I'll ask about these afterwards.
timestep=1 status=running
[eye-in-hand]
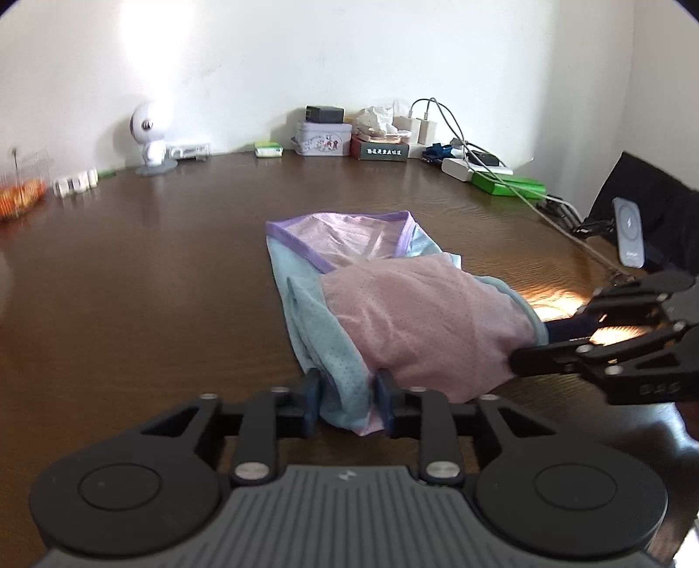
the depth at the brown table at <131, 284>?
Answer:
Approximately 225 millimetres.
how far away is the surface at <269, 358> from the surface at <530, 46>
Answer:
Approximately 952 millimetres.
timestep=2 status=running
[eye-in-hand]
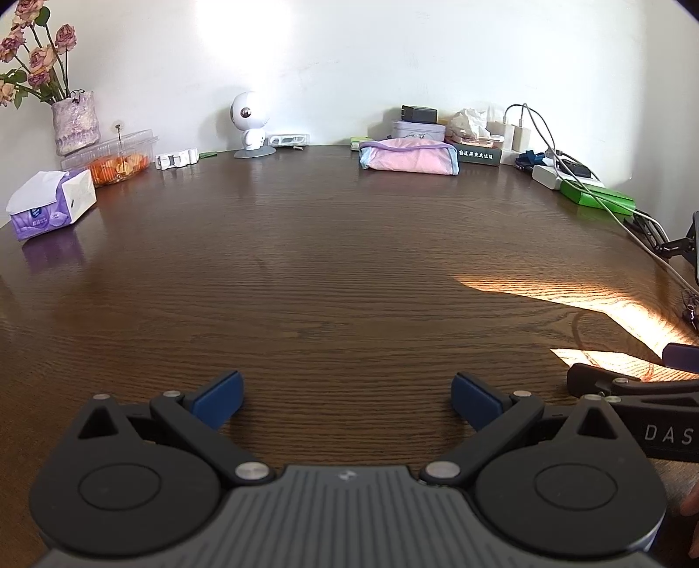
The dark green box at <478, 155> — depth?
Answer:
Approximately 551 millimetres.
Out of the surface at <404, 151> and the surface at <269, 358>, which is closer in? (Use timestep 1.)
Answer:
The surface at <269, 358>.
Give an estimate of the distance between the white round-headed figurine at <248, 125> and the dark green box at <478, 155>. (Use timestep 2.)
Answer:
Approximately 437 millimetres.
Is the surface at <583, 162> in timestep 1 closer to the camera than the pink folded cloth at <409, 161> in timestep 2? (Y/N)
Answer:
N.
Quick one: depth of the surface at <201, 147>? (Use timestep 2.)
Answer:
Approximately 645 millimetres.
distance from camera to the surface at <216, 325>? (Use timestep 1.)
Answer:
Approximately 201 millimetres.
